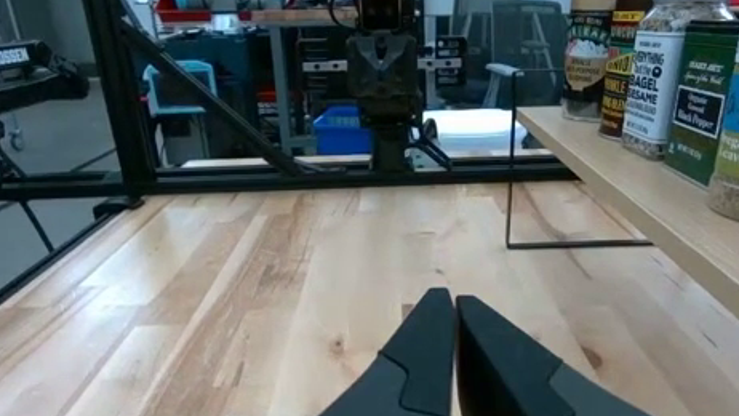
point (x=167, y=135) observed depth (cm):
250.7
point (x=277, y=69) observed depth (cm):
274.0
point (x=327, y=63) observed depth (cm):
58.9
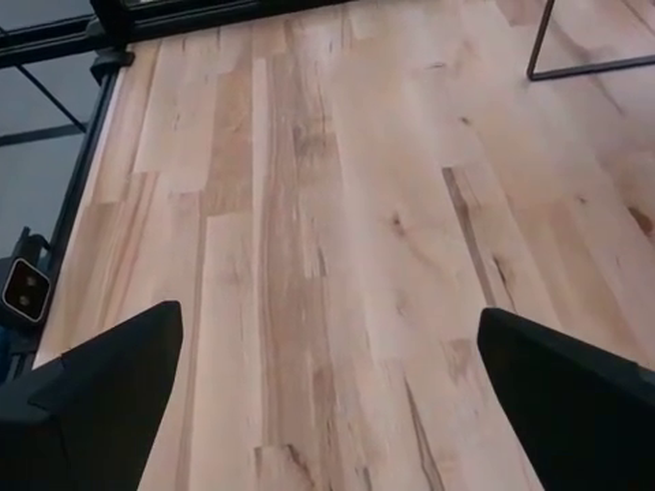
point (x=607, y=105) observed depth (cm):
44.6
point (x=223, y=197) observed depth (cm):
42.6
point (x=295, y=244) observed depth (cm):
38.5
